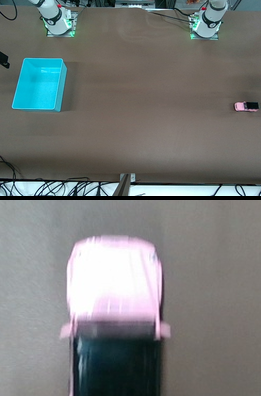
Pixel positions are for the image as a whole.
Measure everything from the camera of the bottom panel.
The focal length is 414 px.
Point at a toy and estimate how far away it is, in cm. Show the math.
Position in the image: (113, 368)
Opposite edges: (70, 364), (162, 364)
Apparent size = 162 - 70 = 92 px
Actual size ~ 4.3 cm
Depth = focal length * actual size / apparent size = 414 * 4.3 / 92 = 19.3 cm
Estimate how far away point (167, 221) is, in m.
0.246
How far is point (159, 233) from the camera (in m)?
0.246
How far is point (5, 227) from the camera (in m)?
0.237
